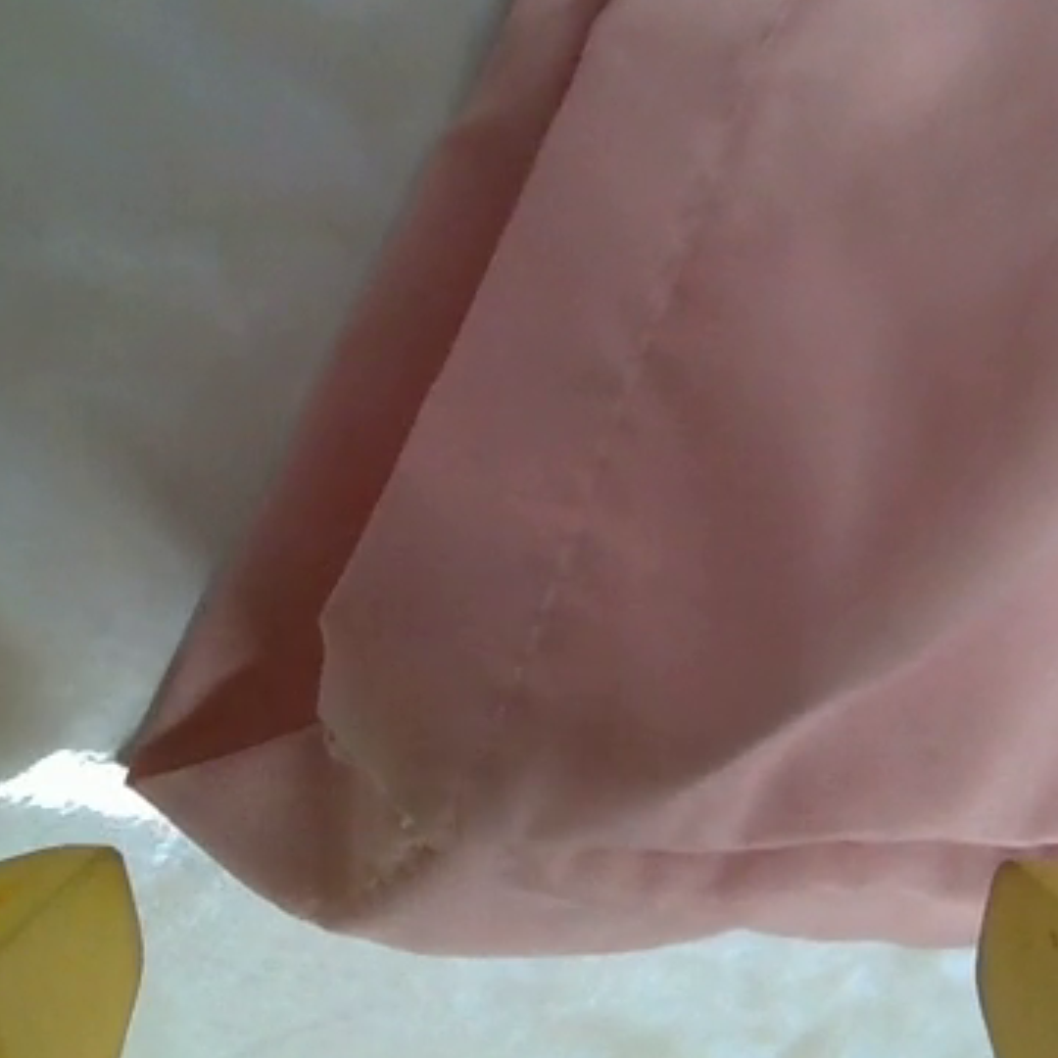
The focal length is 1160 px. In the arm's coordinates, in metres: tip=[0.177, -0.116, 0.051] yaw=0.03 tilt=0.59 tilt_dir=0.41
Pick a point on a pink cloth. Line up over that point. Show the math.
Pink cloth: at (959, 154)
Going straight down, the gripper lands at: (493, 845)
Error right in the image ≈ 0.062 m
Error up in the image ≈ 0.061 m
Image right, in the arm's axes = (cos(yaw), sin(yaw)) = (cos(0.03), sin(0.03)) = (1.000, 0.030)
Image up, in the arm's axes = (-sin(yaw), cos(yaw)) = (-0.030, 1.000)
Move = error right · image right + error up · image up = 0.062 · (1.000, 0.030) + 0.061 · (-0.030, 1.000) = (0.060, 0.063) m
Target = tip + move = (0.177, -0.116) + (0.060, 0.063) = (0.237, -0.053) m
Distance to move = √(0.060² + 0.063²) = 0.087 m
Lined up already (within 0.02 m)? 0.087 ≥ 0.02, so no
